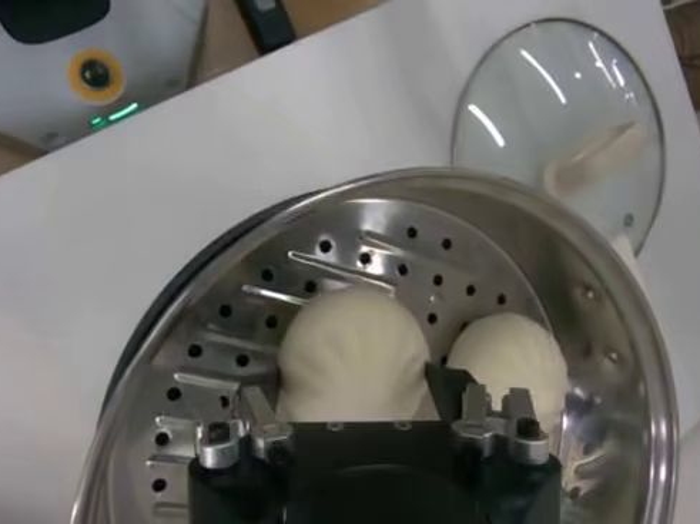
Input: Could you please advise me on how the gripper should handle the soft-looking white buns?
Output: Grip them gently from the sides so they aren't squashed or torn.
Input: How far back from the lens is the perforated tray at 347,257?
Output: 26.2 cm
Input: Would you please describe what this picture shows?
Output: A gripper reaches into a metal steamer pot holding two pale, bun-like items on a perforated surface, with a clear lid resting on the white table nearby.
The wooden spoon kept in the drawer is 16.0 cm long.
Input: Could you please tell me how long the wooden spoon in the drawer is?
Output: 16.0 cm
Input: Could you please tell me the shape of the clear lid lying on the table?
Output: Round, like a disc
